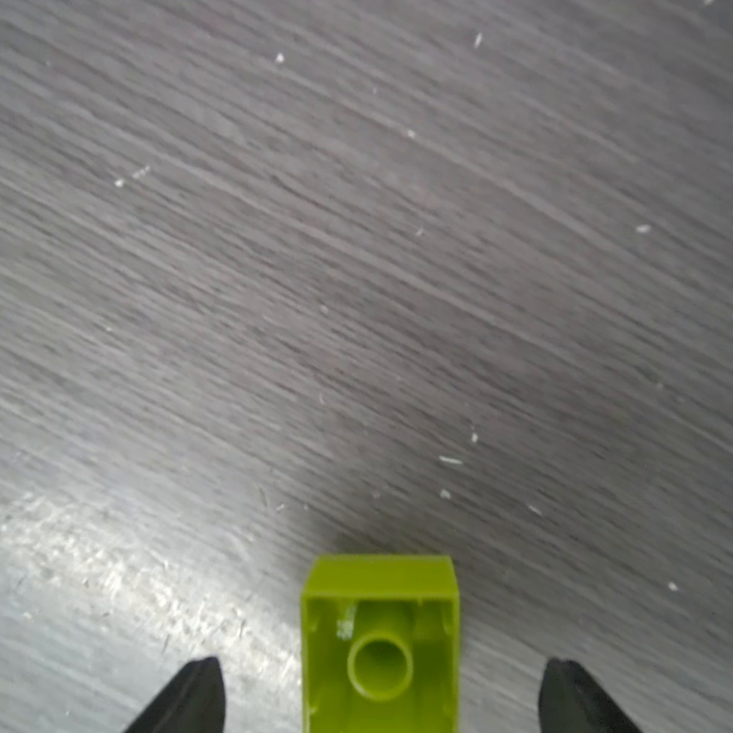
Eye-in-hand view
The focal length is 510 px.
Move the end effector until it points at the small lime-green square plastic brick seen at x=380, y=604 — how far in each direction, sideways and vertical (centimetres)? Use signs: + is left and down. 0.4, -0.6
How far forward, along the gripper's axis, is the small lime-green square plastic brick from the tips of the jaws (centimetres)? 1.2
